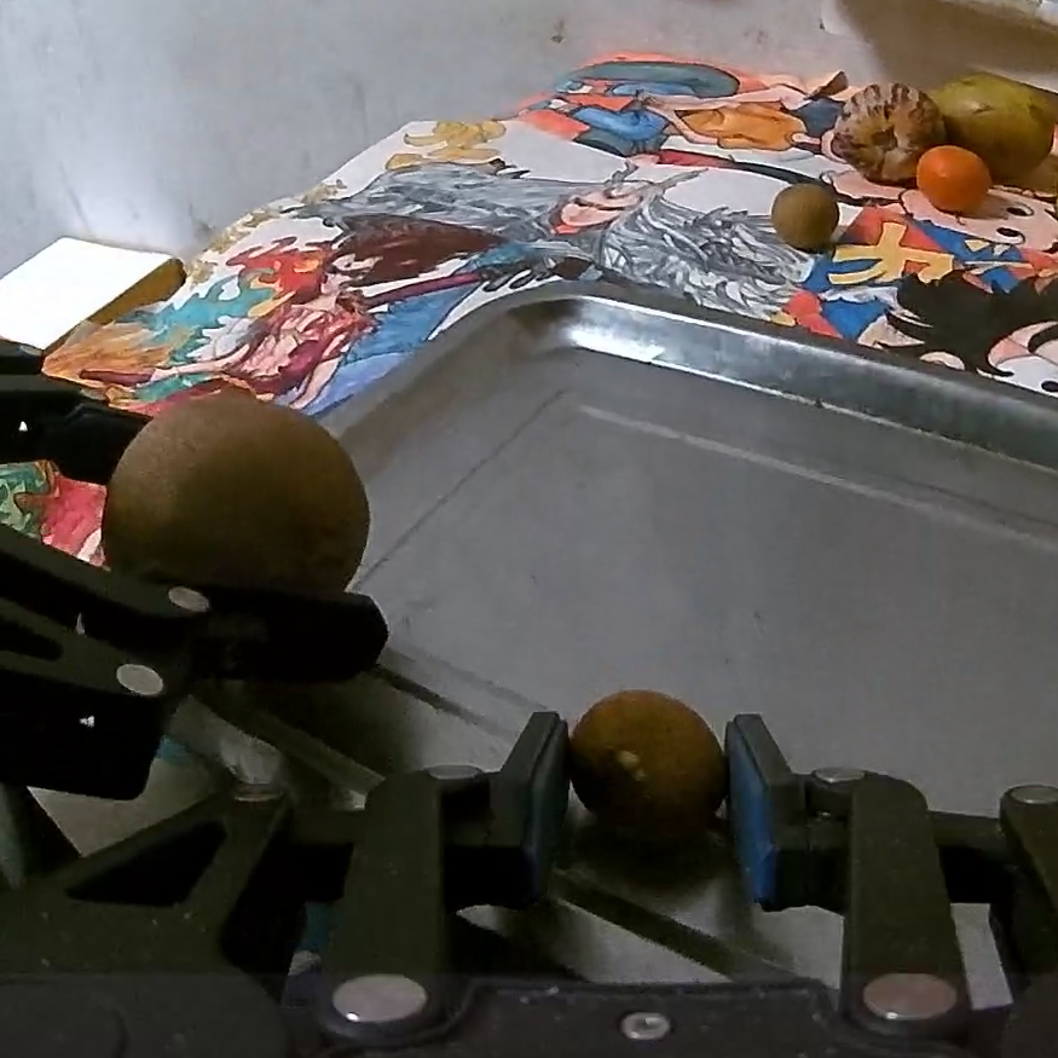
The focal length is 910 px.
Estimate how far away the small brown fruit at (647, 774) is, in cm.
14.9
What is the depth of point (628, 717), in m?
0.141
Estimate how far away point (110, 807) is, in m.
0.172
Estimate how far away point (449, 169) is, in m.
0.410
